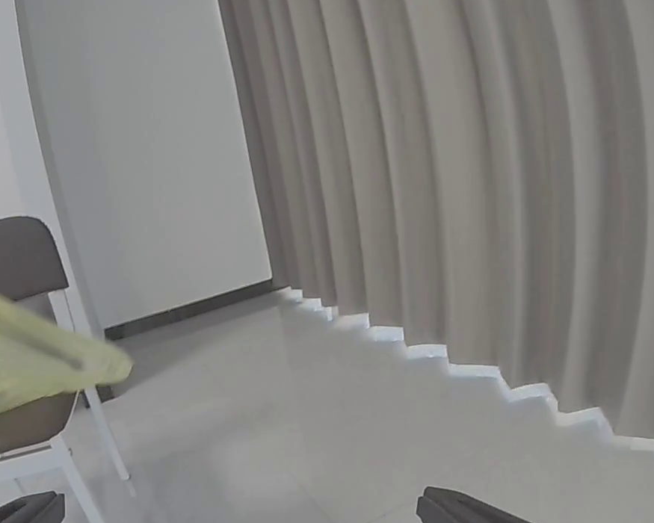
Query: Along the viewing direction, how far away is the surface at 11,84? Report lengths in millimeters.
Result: About 1118 mm from the camera.
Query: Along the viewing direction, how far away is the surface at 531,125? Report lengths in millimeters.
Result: About 992 mm from the camera.
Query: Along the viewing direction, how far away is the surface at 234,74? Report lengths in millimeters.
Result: About 2308 mm from the camera.
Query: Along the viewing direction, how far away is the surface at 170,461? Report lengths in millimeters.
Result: About 1017 mm from the camera.
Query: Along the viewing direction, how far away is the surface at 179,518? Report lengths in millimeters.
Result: About 794 mm from the camera.
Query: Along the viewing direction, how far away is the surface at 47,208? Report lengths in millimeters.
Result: About 1230 mm from the camera.
